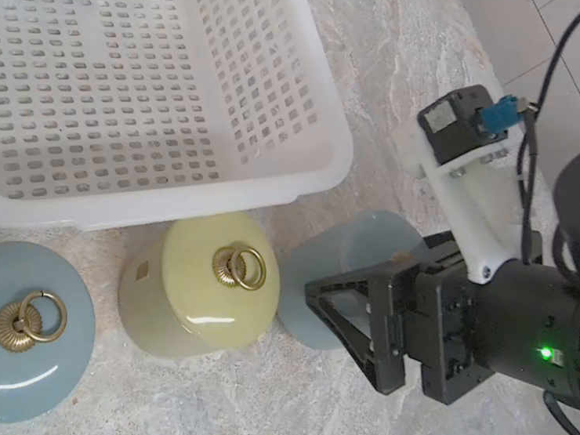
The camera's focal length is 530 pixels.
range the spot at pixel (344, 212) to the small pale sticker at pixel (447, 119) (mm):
190
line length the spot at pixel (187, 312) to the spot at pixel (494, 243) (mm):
167
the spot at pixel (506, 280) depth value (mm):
305
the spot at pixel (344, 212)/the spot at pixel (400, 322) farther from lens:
spot at pixel (344, 212)
